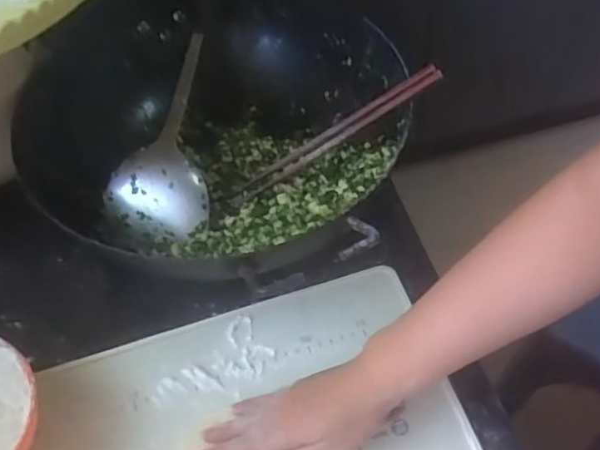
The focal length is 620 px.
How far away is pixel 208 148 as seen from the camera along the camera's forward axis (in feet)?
2.176

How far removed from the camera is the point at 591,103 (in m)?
1.560

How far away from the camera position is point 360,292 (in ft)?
1.762

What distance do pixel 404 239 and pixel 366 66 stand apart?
0.571ft

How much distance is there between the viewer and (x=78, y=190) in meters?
0.593

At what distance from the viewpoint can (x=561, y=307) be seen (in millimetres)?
389

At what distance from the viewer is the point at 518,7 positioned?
128.5 centimetres

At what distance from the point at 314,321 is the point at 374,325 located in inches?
2.02

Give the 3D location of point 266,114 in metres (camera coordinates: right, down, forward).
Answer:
(-0.031, -0.106, 0.676)

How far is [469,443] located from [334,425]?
111 mm

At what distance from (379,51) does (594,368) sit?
0.485 metres

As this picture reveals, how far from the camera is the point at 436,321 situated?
0.408 metres

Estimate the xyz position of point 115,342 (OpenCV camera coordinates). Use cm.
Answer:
(-15.6, 10.4, 53.3)

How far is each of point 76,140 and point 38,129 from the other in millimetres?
33

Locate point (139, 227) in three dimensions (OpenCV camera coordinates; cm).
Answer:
(-13.7, 0.8, 56.2)

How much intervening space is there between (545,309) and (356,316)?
17.6 cm

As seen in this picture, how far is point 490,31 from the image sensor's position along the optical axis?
1.311m

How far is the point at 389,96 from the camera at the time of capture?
1.787ft
